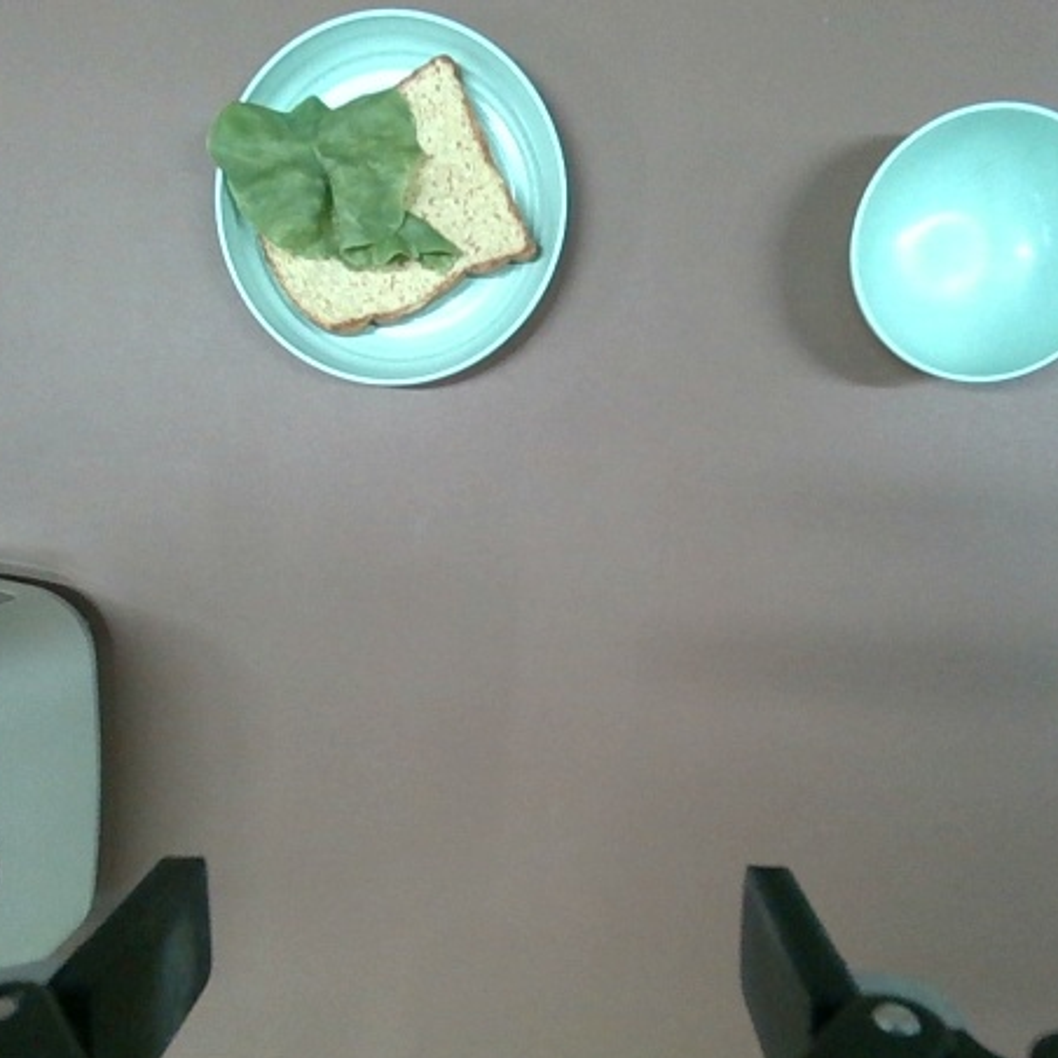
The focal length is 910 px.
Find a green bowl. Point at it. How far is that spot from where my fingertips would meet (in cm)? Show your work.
Where the fingertips would meet: at (477, 914), depth ≈ 16.4 cm
Green bowl: at (991, 223), depth ≈ 48.6 cm
Ahead = object depth - fingertip depth = 48.6 - 16.4 = 32.2 cm
Right of the fingertips ≈ 25.7 cm
Down from the fingertips ≈ -25.0 cm
Straight-line distance = sqrt(ahead^2 + right^2 + down^2) = sqrt(32.2^2 + 25.7^2 + (-25.0)^2) = 48.2 cm
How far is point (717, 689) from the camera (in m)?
0.559
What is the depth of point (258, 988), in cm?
62.7
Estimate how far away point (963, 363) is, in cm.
47.9
